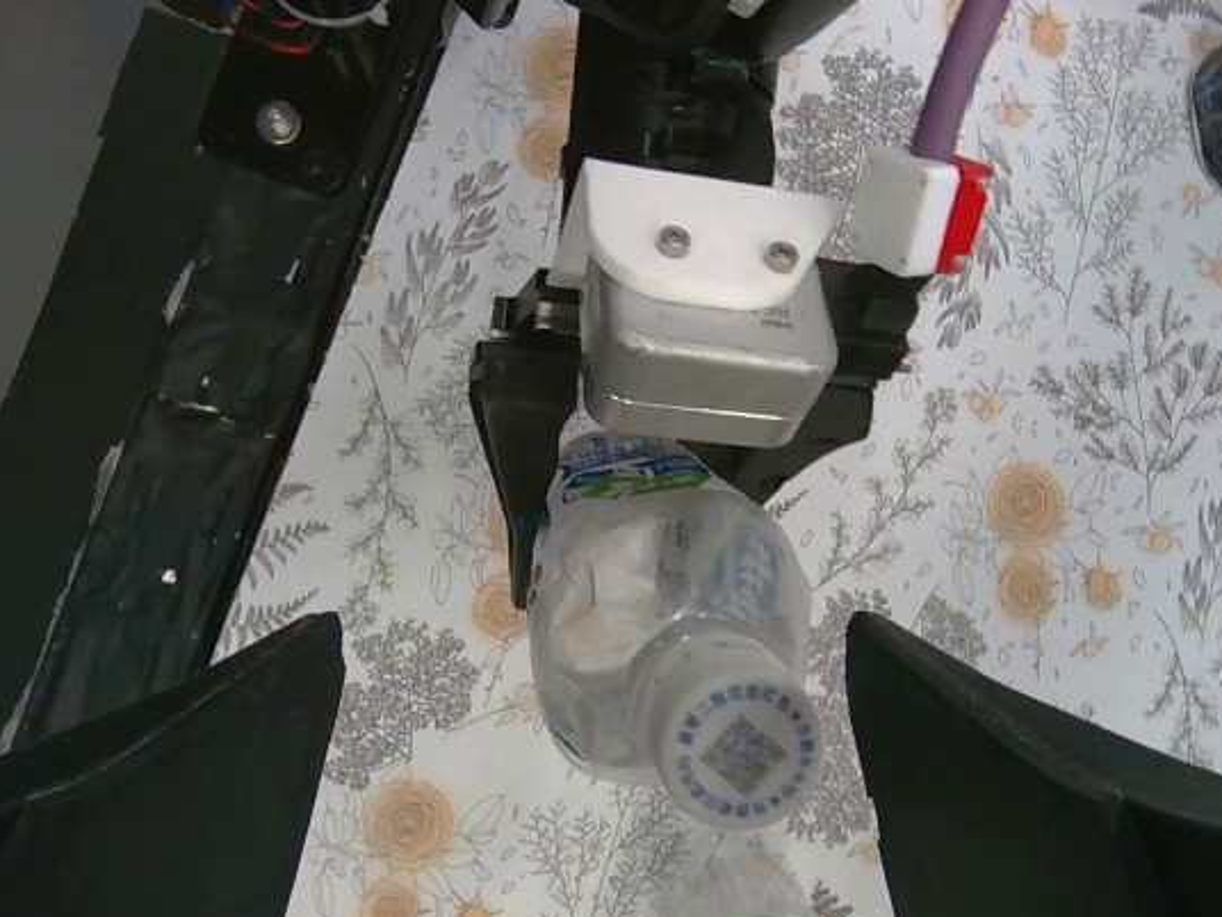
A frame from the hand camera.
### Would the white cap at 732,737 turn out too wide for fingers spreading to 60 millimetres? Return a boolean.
False

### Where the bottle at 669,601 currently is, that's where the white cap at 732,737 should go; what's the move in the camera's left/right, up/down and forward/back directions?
Left: 8 millimetres, up: 20 millimetres, forward: 35 millimetres

